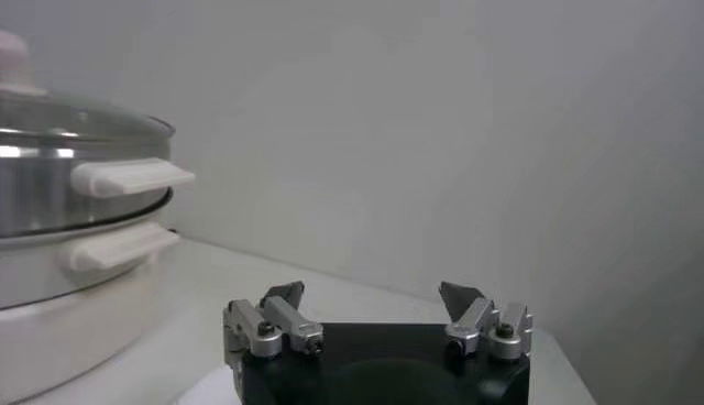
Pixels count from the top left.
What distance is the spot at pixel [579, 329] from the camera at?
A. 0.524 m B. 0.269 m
A. 0.524 m
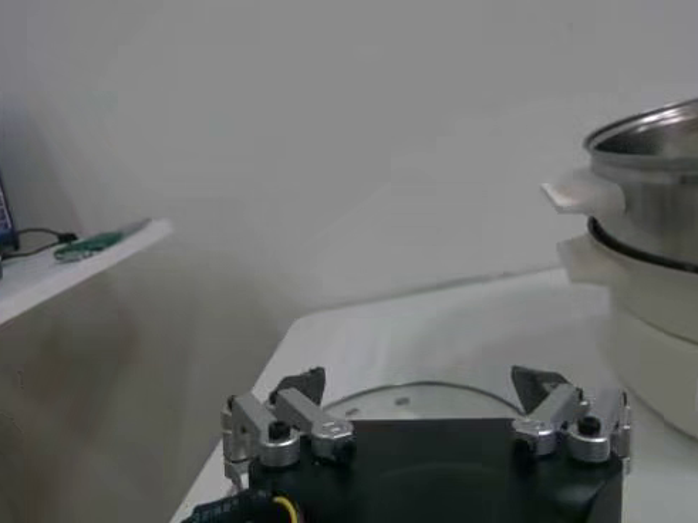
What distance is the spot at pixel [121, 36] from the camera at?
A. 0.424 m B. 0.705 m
B. 0.705 m
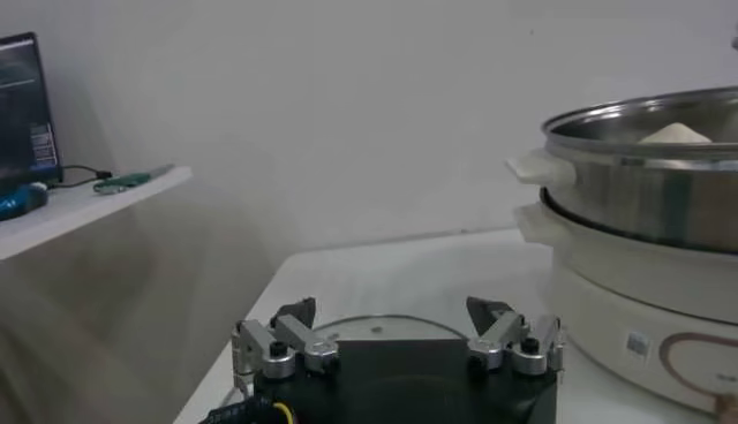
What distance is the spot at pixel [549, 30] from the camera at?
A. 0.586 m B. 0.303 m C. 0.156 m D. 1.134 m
A. 0.586 m
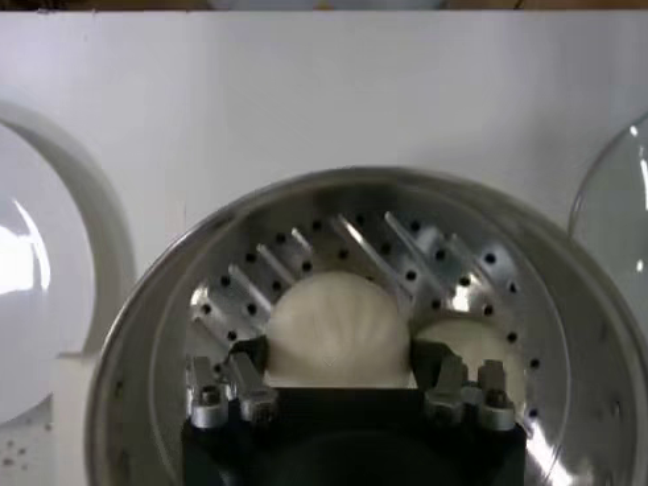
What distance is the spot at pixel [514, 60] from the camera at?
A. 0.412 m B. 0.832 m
A. 0.412 m
